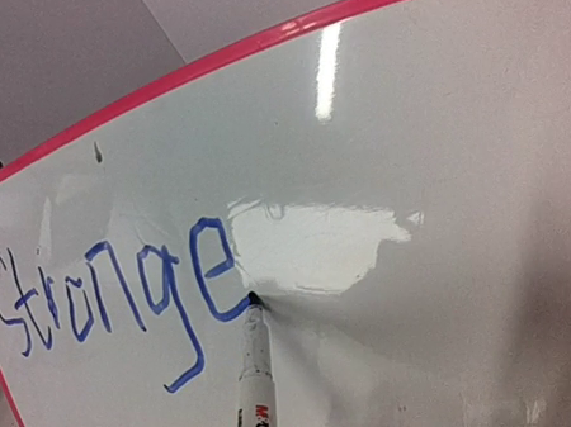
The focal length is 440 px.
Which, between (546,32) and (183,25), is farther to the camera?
(183,25)

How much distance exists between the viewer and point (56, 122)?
2.016 ft

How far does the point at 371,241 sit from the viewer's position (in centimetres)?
12.2

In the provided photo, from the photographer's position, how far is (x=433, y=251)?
0.115 meters

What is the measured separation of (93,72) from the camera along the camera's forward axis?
0.650m

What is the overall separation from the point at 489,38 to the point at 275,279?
3.69 inches

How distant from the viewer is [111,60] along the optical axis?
0.671 metres

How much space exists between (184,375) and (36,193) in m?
0.103

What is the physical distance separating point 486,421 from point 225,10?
2.128 ft

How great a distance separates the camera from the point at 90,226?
0.162 m

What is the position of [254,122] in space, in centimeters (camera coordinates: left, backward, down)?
(0.9, -12.9, -2.7)

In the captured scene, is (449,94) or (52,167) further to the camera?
(52,167)

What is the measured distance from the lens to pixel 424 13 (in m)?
0.105

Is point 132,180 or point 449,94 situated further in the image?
point 132,180

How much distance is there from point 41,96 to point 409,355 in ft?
2.177

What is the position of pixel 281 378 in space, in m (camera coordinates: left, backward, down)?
(0.001, -0.139, 0.055)

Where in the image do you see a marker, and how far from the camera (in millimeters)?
[254,383], 102 millimeters

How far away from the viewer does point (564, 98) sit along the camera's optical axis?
0.096 m
